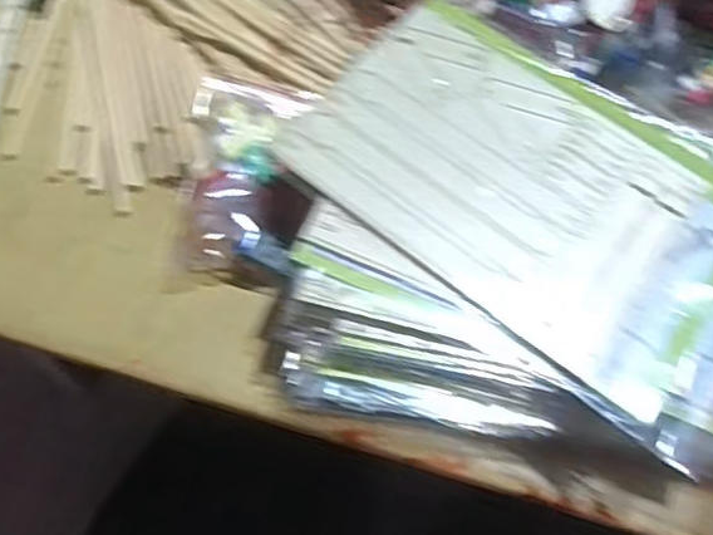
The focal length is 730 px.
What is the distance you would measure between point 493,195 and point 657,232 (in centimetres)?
7.8

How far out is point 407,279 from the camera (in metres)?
0.330

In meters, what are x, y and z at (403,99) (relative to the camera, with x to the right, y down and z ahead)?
(0.024, -0.085, 0.371)

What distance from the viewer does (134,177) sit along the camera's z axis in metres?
0.399

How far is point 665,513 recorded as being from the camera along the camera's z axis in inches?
13.69

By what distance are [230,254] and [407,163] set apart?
101mm

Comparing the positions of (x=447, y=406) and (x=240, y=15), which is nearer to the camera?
(x=447, y=406)

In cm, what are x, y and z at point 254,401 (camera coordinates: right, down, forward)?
(-5.1, 6.6, 36.0)

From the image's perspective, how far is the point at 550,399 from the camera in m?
0.326

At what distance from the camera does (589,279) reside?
1.085ft

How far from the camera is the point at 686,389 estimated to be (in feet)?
1.048

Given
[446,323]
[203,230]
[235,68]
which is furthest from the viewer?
[235,68]

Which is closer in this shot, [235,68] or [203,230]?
[203,230]

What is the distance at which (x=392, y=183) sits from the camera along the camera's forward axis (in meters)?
0.348

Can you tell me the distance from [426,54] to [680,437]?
0.731 feet

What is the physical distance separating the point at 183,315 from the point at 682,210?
9.86 inches

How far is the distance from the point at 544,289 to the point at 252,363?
14.7 centimetres

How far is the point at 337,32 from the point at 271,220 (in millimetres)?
134

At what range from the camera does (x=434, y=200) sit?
0.346 meters

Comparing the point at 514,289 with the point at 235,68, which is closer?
the point at 514,289

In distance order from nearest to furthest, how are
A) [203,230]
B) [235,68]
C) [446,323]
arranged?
[446,323] < [203,230] < [235,68]

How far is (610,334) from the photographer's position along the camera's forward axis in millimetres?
322

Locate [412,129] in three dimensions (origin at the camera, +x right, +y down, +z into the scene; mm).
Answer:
(28, -68, 363)
